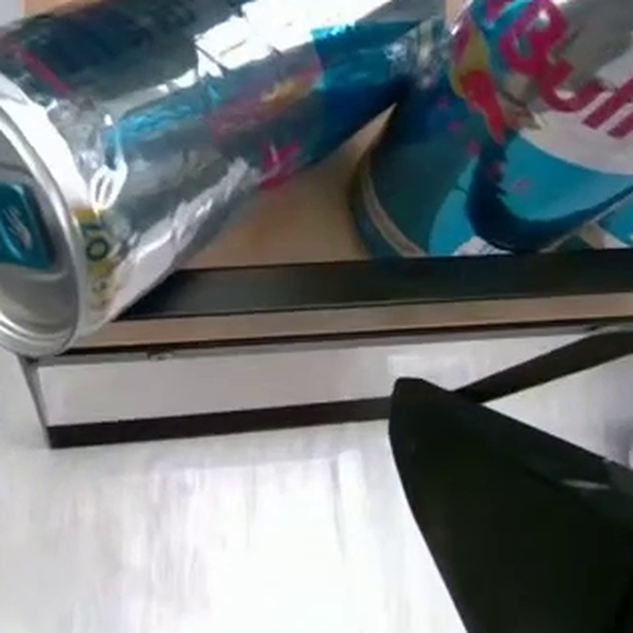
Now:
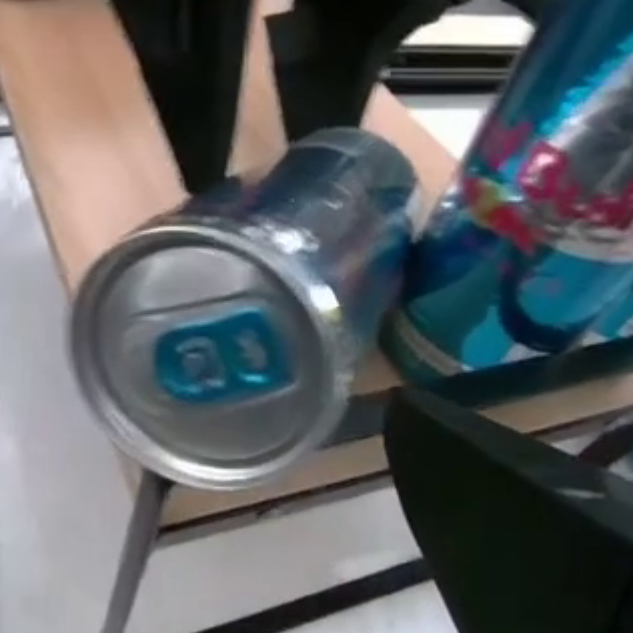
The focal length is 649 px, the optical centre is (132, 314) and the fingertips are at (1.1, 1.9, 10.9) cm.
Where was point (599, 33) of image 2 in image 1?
out of view
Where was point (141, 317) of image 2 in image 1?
out of view
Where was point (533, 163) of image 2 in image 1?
[530, 22]
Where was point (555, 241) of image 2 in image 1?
[528, 131]
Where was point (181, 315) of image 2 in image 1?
out of view
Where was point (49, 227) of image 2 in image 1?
out of view
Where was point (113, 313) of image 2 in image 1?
out of view
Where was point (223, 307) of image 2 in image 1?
out of view
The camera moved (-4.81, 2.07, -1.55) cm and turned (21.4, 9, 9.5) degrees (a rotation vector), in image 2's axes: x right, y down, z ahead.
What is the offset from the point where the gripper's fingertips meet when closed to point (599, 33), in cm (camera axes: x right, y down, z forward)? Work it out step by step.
Match in image 1: out of view, so can't triangulate
Depth by eye ≈ 12.8 cm
Right of the camera ≈ 9.4 cm
Down from the camera ≈ -5.6 cm
Offset = (right, down, depth) − fingertips = (9.4, -5.6, 12.8) − (1.1, 1.9, 10.9) = (8.3, -7.5, 1.9) cm
Between the fingers? no
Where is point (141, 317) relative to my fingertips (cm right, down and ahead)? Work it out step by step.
Match in image 1: out of view, so can't triangulate
Depth by eye ≈ 11.2 cm
Right of the camera = (x − centre x) × depth ÷ focal length = (141 − 132) × 11.2 ÷ 649 = 0.2 cm
Down from the camera = (y − centre y) × depth ÷ focal length = (317 − 314) × 11.2 ÷ 649 = 0.1 cm
Offset = (right, down, depth) − fingertips = (0.2, 0.1, 11.2) − (1.1, 1.9, 10.9) = (-0.9, -1.8, 0.3) cm
Between the fingers? maybe
